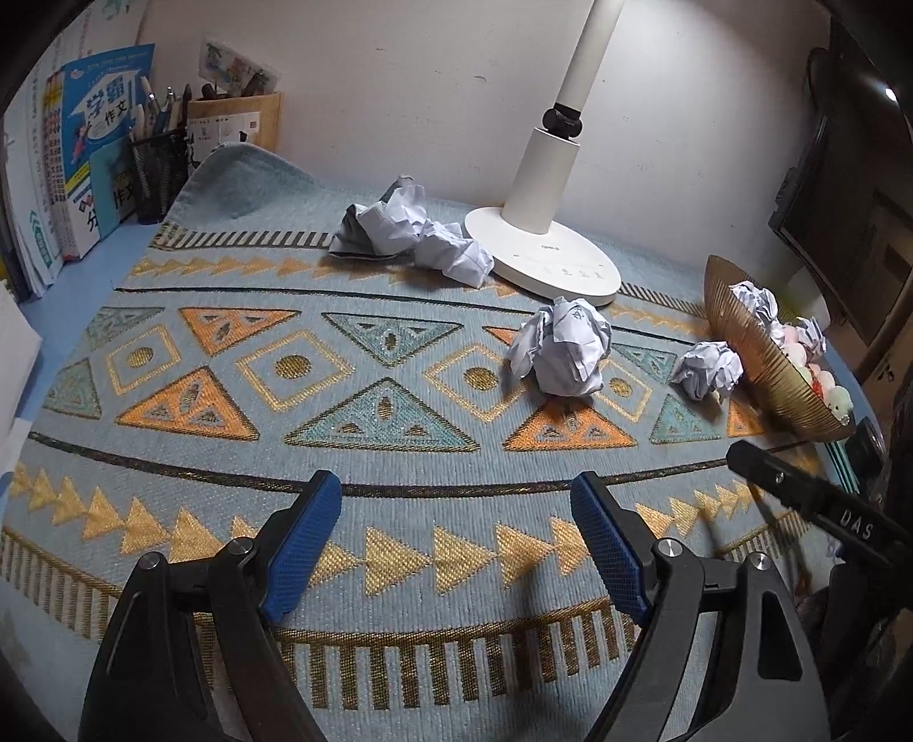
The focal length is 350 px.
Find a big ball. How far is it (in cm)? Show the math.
Pixel: (562, 354)
Edge pixels: (548, 394), (570, 299)
Size in the image = sqrt((570 - 548)**2 + (394 - 299)**2) = 98 px
Actual size ~ 5.2 cm
Distance from the camera = focal length * actual size / size in the image = 350 * 5.2 / 98 = 18.6 cm
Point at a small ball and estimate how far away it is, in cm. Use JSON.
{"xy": [708, 369], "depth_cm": 20.4}
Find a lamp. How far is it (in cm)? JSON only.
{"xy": [548, 257], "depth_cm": 28.4}
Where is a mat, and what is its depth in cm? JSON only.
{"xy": [400, 560], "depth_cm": 12.0}
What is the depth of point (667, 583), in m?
0.06
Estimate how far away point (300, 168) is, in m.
0.30
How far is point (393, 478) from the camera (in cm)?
14.2
